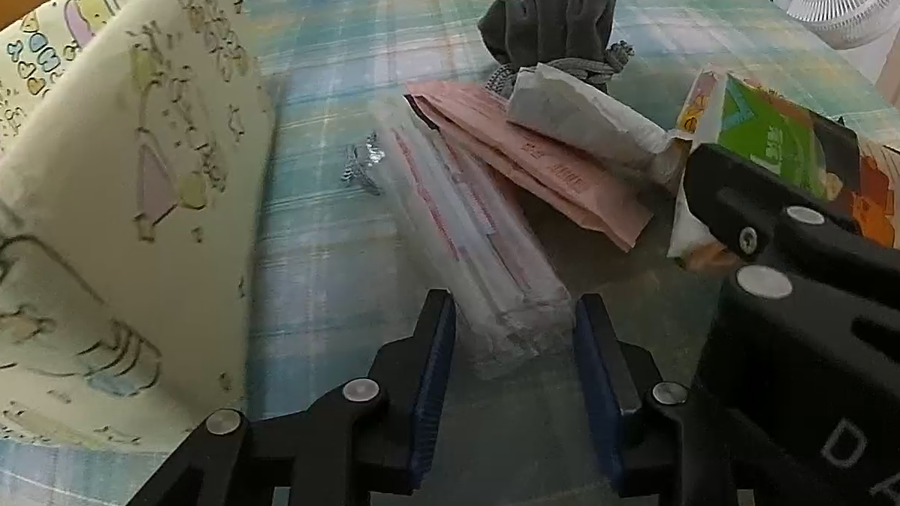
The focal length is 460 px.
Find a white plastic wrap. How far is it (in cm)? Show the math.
Pixel: (455, 210)
Edges: (418, 252), (513, 200)
Span in pixels = √((513 − 418)² + (252 − 200)²) = 108 px
Physical span ≈ 3.2 cm
Distance from the camera = focal length × physical span / span in pixels = 460 × 3.2 / 108 = 13.6 cm
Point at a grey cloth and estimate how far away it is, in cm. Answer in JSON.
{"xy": [560, 24], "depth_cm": 16.5}
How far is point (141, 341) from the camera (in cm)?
6.7
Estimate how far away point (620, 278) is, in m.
0.14
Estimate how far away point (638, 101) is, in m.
0.21
